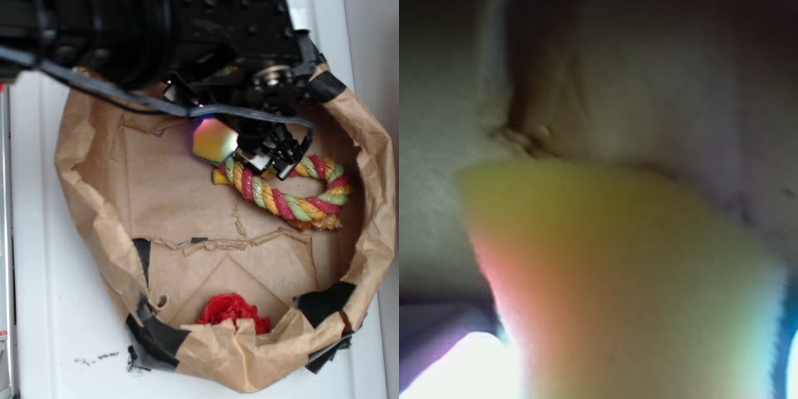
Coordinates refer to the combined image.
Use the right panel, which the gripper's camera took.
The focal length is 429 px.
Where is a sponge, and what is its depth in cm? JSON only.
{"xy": [630, 293], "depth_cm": 7.9}
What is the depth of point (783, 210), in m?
0.081
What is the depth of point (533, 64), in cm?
7.5
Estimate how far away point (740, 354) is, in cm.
8.0
